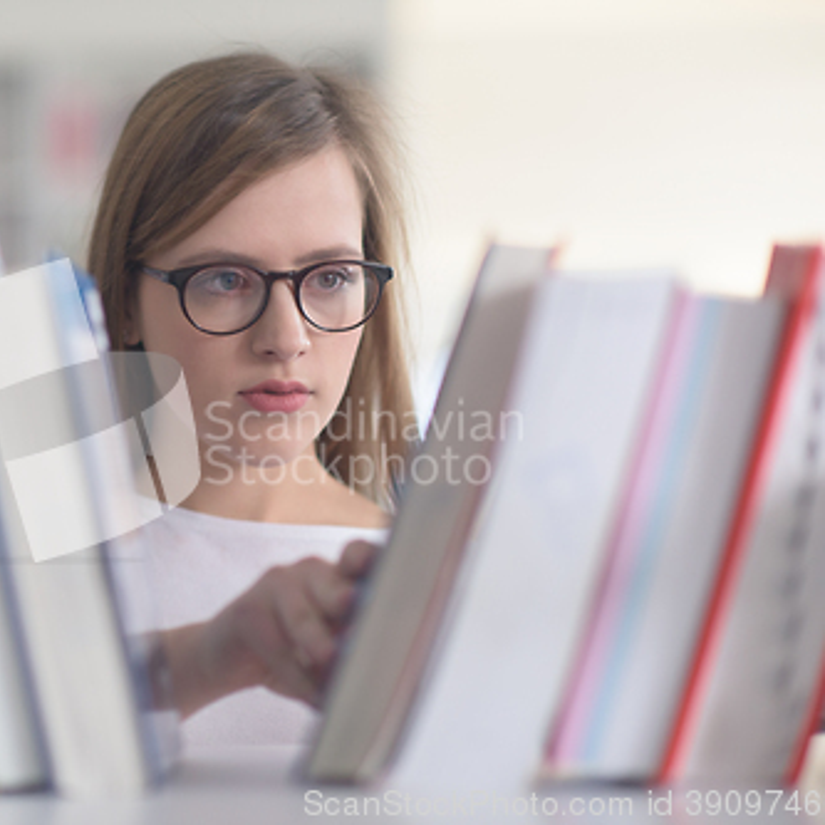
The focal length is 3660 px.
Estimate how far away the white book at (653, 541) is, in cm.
145.7
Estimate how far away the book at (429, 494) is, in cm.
145.5
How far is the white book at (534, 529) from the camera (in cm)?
145.0
